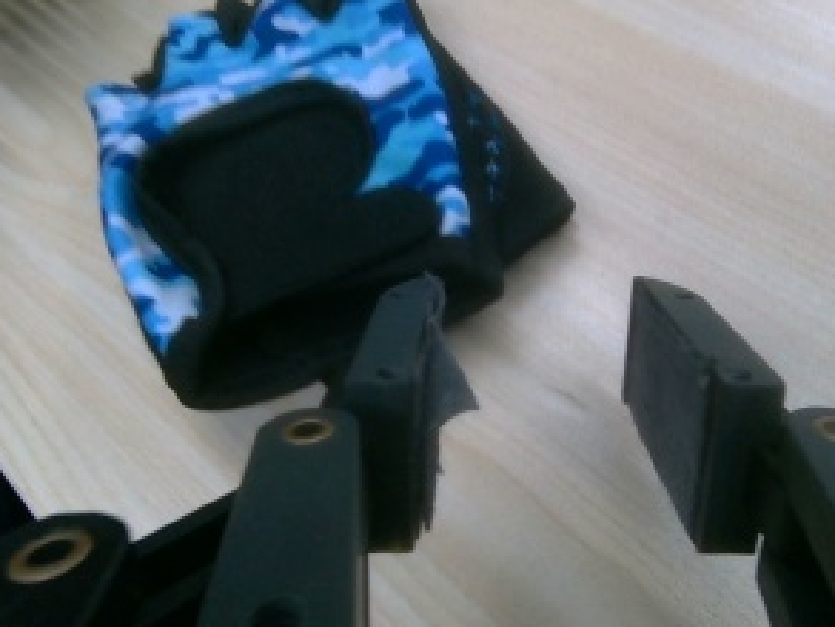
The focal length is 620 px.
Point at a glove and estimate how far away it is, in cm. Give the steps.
Location: (320, 172)
Edges: (114, 259), (480, 93)
Size in pixels = √((480 - 114)² + (259 - 93)²) = 402 px
Real size ≈ 8.9 cm
Depth = focal length × real size / size in pixels = 620 × 8.9 / 402 = 13.7 cm
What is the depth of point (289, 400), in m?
0.13
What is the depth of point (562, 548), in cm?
12.2
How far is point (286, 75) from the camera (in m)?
0.15
